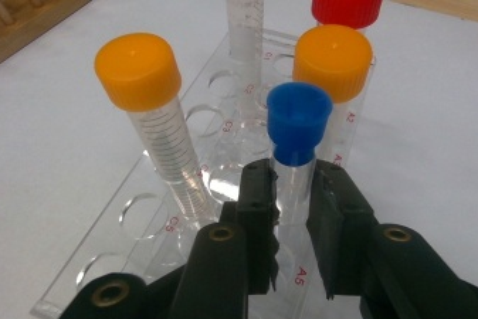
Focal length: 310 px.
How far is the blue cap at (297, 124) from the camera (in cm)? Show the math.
True span ≈ 1.2 cm
Endpoints: (268, 124), (325, 124)
Span in pixels = 325 - 268 = 57 px
Distance from the camera = focal length * true span / span in pixels = 310 * 1.2 / 57 = 6.5 cm
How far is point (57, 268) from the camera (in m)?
0.172
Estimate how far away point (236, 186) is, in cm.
10.2
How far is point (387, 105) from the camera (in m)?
0.231
